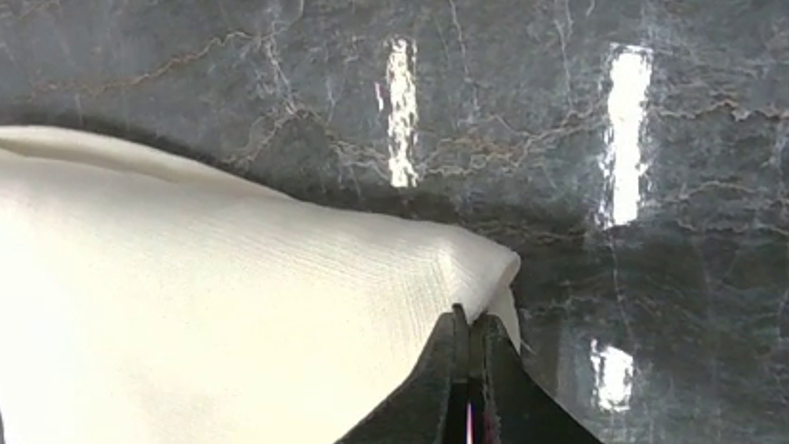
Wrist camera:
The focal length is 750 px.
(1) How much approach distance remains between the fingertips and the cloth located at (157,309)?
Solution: 4.1 cm
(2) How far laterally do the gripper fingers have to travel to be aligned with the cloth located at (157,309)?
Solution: Left 9.1 cm
